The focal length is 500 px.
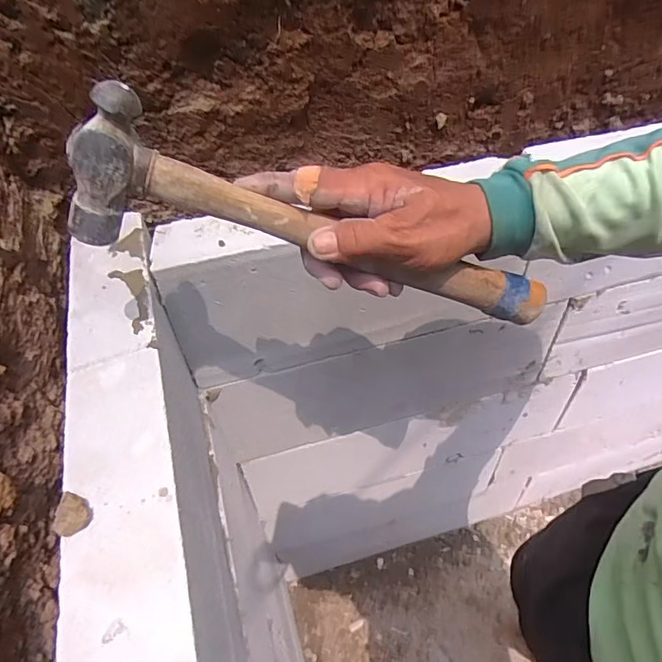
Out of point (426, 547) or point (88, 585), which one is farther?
point (426, 547)

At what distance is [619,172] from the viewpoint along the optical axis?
33.8 cm

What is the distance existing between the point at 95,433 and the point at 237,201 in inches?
7.67

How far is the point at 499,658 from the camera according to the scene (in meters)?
1.081

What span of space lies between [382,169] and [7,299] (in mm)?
326

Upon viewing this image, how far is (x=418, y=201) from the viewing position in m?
0.313

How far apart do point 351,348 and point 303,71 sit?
320 millimetres

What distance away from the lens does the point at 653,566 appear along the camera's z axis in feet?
1.063

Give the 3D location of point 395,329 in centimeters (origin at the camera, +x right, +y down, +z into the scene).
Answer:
(8.2, -0.1, 63.6)

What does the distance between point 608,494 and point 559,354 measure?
0.323 metres

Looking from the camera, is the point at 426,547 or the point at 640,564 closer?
the point at 640,564

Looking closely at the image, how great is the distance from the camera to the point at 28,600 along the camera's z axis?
0.343m

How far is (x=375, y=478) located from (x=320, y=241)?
0.682m

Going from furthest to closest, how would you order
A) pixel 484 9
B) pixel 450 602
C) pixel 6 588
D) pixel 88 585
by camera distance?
pixel 450 602 → pixel 484 9 → pixel 6 588 → pixel 88 585

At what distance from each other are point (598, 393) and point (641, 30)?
0.593 m

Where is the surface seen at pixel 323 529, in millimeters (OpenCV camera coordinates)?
(-15, 402, 1017)

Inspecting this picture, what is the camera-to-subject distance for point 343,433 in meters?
0.784

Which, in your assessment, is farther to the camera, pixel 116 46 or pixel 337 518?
pixel 337 518

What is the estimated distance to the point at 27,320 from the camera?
1.430 ft

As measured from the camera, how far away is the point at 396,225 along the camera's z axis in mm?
315

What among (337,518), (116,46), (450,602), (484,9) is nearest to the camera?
(116,46)

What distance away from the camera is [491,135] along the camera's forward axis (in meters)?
0.613

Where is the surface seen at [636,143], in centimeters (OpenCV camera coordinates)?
(21.4, -13.2, 35.1)
